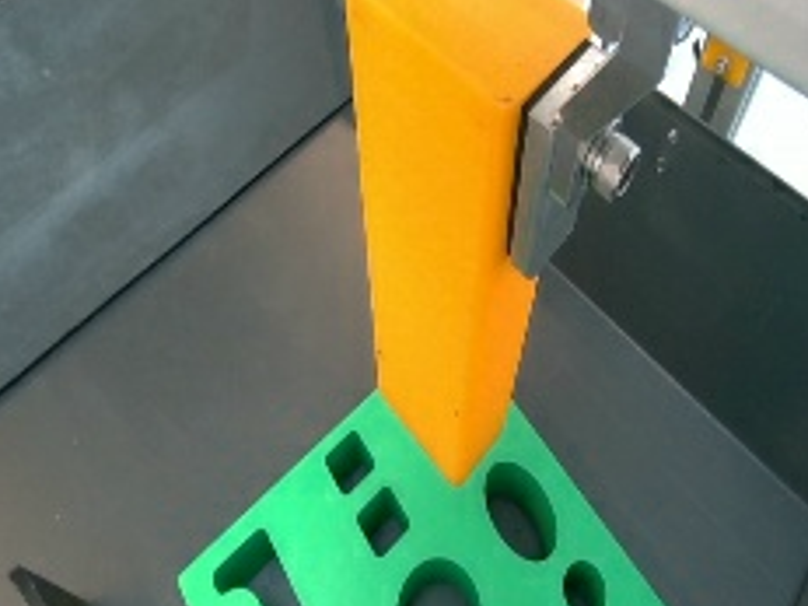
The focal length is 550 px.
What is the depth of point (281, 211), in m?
0.533
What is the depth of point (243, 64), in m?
0.541
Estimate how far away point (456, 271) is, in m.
0.143
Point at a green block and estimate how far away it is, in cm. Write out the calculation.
Pixel: (501, 597)
Endpoints: (197, 558), (627, 558)
Apparent size = 627 - 197 = 430 px
Physical size ≈ 27.3 cm
Depth = focal length · physical size / apparent size = 550 · 27.3 / 430 = 34.9 cm
